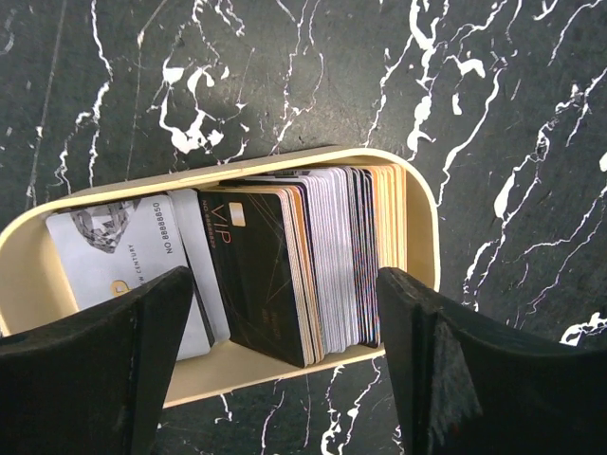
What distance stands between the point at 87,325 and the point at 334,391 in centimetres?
18.8

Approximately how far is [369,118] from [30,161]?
16.5cm

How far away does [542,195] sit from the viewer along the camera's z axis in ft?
0.742

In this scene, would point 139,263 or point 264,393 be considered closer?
point 139,263

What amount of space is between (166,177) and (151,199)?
1.4 cm

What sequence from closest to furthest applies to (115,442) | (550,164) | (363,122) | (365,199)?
(115,442) → (365,199) → (363,122) → (550,164)

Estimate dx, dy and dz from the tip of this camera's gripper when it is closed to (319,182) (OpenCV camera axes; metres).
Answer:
(0.014, -0.037, 0.003)

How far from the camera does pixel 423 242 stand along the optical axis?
7.03 inches

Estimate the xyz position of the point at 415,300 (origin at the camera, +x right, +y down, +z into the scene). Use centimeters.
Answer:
(3.2, 1.9, 10.5)

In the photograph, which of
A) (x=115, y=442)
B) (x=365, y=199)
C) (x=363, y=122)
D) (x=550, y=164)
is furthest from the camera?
(x=550, y=164)

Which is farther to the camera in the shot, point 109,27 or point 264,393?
point 264,393

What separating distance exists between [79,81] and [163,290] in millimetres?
115

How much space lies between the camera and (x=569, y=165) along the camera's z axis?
22.4 centimetres

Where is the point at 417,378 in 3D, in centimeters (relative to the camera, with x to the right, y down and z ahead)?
(3.1, 4.1, 10.3)

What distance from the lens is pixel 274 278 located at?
165 millimetres

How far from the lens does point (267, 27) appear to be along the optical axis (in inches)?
6.88

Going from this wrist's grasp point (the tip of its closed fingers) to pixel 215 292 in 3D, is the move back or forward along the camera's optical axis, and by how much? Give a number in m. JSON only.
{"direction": "forward", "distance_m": 0.038}

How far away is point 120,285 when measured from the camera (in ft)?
0.576

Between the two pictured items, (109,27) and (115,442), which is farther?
(109,27)

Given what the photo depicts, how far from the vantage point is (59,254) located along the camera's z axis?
6.55 inches

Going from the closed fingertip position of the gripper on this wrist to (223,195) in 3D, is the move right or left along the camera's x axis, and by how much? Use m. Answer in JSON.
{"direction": "left", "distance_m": 0.028}

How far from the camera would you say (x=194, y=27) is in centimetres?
16.9

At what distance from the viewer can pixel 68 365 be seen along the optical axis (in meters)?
0.067

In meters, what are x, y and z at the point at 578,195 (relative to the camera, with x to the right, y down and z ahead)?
(0.171, -0.022, 0.231)

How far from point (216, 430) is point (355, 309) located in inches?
5.19

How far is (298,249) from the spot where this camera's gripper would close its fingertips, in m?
0.013

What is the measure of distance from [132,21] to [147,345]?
0.470 ft
